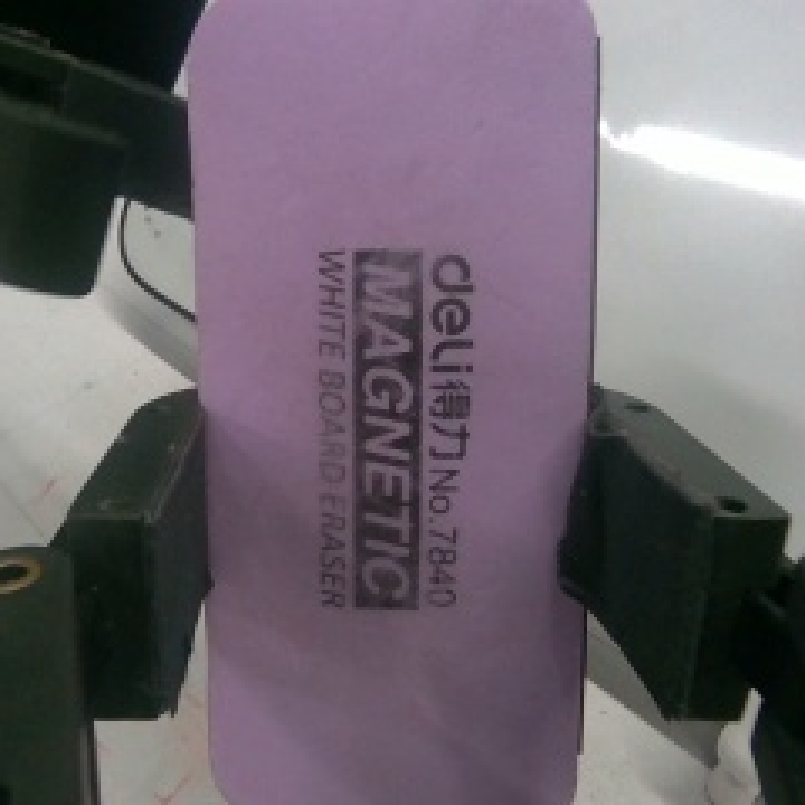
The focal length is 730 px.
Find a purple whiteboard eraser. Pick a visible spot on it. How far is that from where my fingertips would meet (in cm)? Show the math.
Where the fingertips would meet: at (381, 458), depth ~ 11.2 cm
Purple whiteboard eraser: at (390, 112), depth ~ 8.7 cm
Forward = object depth - fingertip depth = 8.7 - 11.2 = -2.5 cm
Right of the fingertips ~ -0.1 cm
Down from the fingertips ~ -4.3 cm
Distance = sqrt(forward**2 + right**2 + down**2) = sqrt((-2.5)**2 + (-0.1)**2 + (-4.3)**2) = 5.0 cm
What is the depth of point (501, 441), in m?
0.091
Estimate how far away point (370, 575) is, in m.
0.095
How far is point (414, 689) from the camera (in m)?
0.096
